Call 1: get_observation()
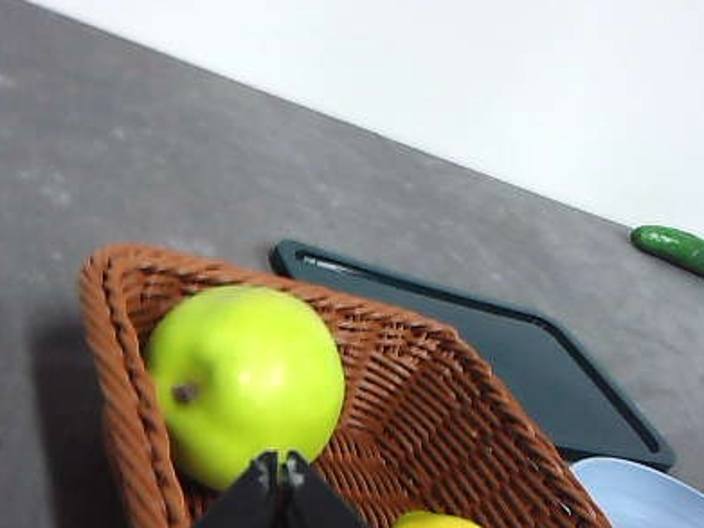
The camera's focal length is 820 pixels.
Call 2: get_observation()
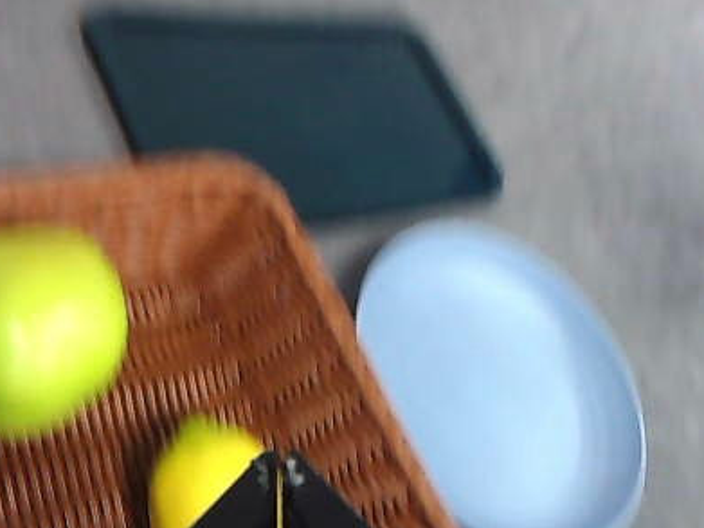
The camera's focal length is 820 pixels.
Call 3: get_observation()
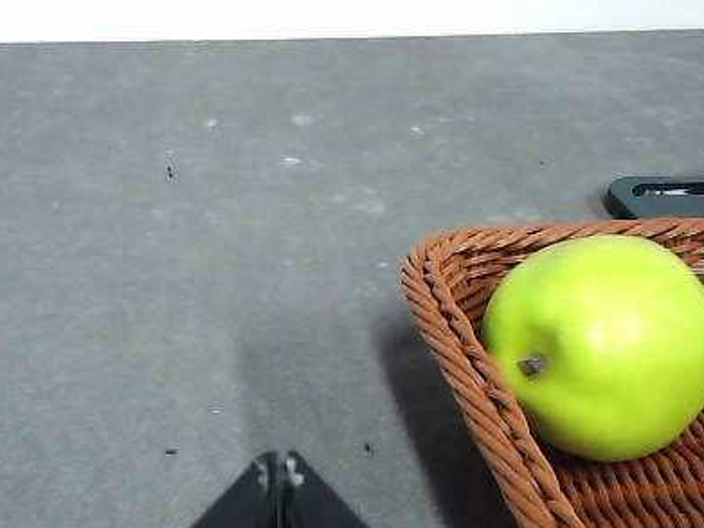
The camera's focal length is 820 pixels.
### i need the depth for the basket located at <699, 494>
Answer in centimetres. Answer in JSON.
{"result_cm": 28.1}

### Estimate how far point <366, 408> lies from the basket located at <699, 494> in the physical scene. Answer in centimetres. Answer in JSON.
{"result_cm": 12.1}

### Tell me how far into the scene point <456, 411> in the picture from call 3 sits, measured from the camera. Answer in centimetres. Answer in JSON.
{"result_cm": 33.0}

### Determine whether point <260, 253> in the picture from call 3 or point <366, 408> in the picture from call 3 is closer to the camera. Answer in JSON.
{"result": "point <366, 408> in the picture from call 3"}

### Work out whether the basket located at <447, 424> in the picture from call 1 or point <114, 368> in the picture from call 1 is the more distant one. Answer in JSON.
{"result": "basket located at <447, 424> in the picture from call 1"}

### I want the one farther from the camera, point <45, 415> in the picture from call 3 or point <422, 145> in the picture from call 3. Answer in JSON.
{"result": "point <422, 145> in the picture from call 3"}

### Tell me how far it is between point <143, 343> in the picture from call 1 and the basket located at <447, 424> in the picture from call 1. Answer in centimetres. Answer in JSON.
{"result_cm": 14.8}

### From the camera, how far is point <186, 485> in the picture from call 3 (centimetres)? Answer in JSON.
{"result_cm": 28.4}

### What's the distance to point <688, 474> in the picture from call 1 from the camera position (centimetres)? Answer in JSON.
{"result_cm": 57.5}

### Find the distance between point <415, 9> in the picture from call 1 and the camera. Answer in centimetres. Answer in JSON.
{"result_cm": 85.3}

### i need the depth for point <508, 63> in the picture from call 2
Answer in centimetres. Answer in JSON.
{"result_cm": 69.8}

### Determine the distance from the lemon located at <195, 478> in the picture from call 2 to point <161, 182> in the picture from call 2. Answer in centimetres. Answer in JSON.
{"result_cm": 13.6}

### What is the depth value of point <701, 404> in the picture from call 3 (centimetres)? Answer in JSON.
{"result_cm": 26.6}

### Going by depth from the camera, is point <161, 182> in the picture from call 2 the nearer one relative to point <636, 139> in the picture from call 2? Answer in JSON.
{"result": true}

